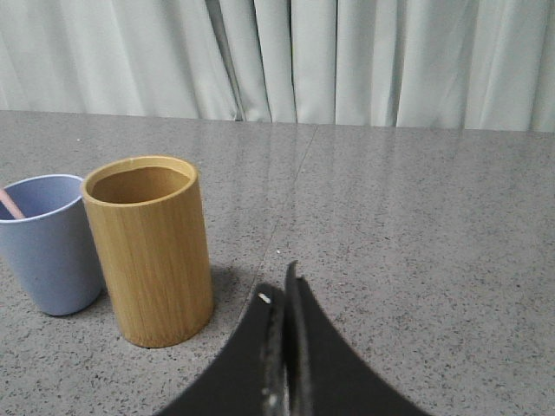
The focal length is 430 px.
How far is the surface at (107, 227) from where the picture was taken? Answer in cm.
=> 28
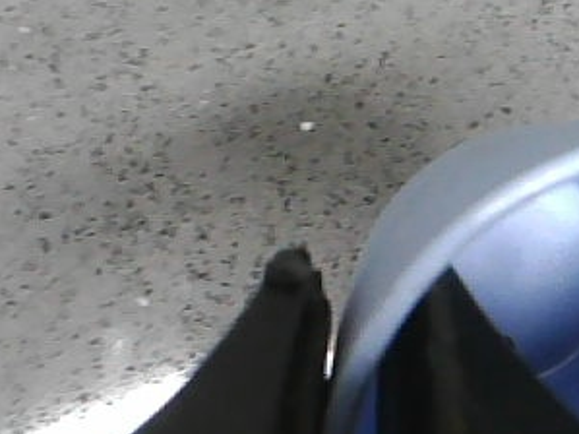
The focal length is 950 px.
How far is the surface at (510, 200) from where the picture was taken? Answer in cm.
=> 10
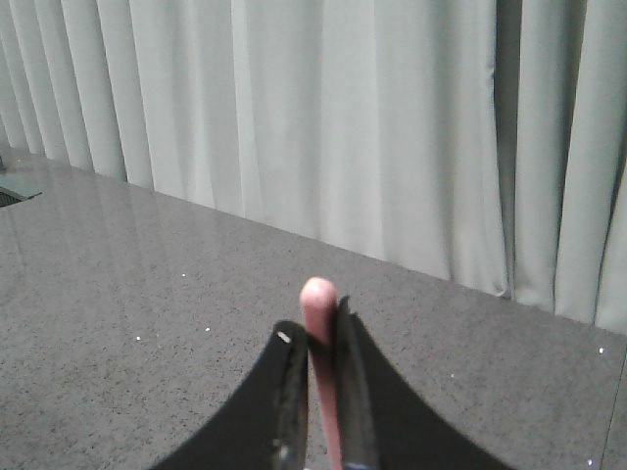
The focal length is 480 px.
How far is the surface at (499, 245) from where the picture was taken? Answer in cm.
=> 67
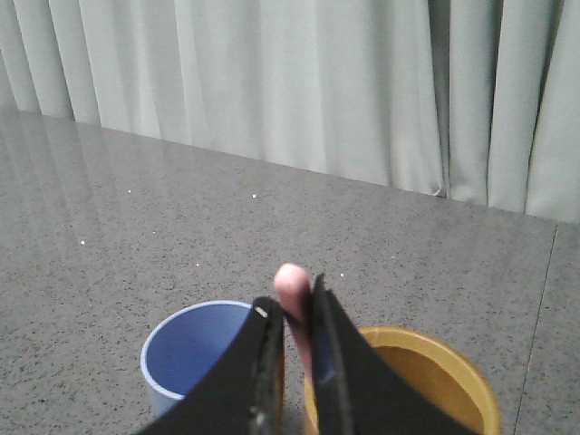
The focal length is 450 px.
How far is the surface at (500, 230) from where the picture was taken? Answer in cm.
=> 59
